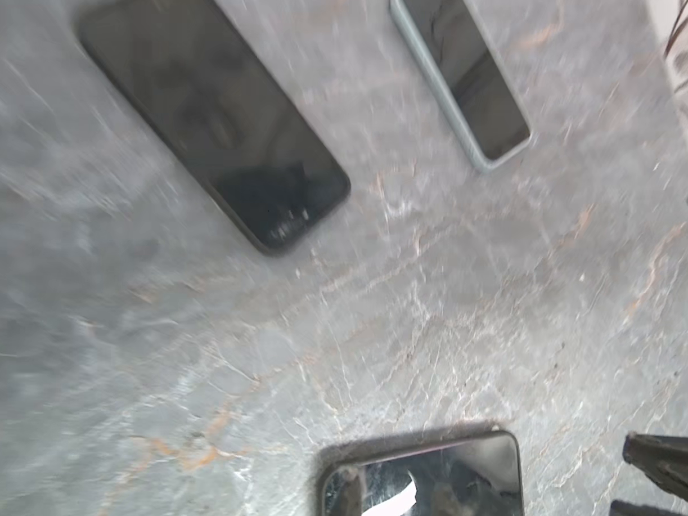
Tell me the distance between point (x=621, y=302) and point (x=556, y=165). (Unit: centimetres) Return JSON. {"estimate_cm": 14.2}
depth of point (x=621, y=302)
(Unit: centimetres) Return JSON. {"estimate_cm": 33.4}
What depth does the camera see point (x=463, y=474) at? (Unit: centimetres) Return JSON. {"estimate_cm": 23.3}
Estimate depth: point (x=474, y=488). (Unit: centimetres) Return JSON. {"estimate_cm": 23.5}
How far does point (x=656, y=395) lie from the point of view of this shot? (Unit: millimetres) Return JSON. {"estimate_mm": 326}
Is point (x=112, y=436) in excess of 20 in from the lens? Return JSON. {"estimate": false}
